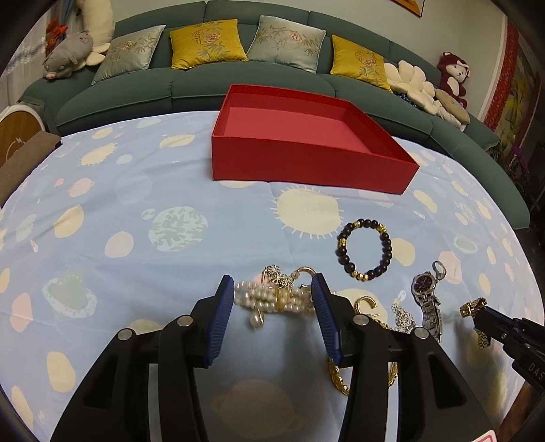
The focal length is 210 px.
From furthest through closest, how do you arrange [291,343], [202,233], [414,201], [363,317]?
[414,201] → [202,233] → [291,343] → [363,317]

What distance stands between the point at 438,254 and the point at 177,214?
0.898ft

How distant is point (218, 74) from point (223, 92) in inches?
4.29

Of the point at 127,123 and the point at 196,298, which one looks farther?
the point at 127,123

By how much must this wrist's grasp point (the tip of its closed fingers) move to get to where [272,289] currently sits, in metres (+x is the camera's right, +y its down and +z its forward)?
(-0.001, 0.006, 0.006)

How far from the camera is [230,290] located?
0.110 meters

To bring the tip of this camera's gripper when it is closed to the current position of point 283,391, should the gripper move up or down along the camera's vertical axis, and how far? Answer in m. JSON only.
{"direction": "down", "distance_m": 0.061}

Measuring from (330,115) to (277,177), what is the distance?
0.270 meters

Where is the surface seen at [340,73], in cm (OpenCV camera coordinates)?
(39.9, -92.9, 96.9)

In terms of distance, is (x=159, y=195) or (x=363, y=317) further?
(x=159, y=195)

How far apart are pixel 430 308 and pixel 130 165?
0.352 m

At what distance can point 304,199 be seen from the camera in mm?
204

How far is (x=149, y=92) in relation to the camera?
622 mm

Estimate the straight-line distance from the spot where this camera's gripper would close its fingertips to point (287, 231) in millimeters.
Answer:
57

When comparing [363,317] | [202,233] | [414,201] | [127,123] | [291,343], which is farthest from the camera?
[127,123]

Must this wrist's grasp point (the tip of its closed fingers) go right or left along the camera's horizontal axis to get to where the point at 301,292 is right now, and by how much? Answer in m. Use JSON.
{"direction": "right", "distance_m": 0.019}

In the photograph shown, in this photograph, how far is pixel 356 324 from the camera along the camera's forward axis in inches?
2.84

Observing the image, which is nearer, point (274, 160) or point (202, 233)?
point (202, 233)

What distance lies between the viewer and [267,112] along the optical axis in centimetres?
35.1

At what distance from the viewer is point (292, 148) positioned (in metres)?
0.183

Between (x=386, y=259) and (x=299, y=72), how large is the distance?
1017 mm

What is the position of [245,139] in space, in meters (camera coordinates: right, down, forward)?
(-0.025, -0.078, 0.172)

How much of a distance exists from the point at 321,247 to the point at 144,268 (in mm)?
141

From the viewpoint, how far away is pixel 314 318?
131mm

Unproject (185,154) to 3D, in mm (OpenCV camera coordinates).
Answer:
(-107, -90, 230)

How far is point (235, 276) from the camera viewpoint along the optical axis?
0.143m

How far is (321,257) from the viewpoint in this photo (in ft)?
0.535
